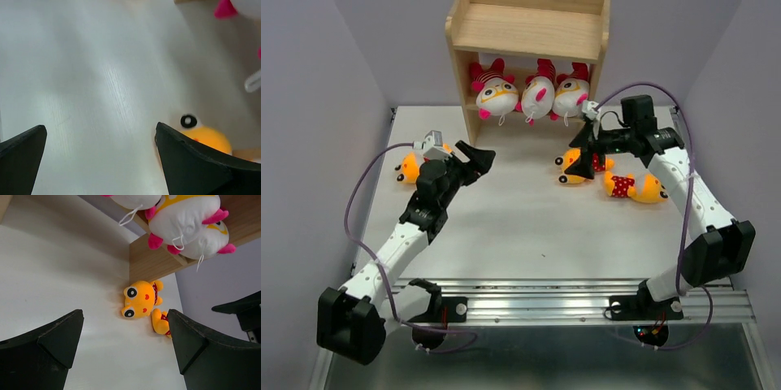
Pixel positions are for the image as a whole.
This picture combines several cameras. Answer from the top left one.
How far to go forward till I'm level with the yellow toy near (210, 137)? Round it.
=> 0.08 m
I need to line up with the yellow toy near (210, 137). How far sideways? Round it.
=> 0.18 m right
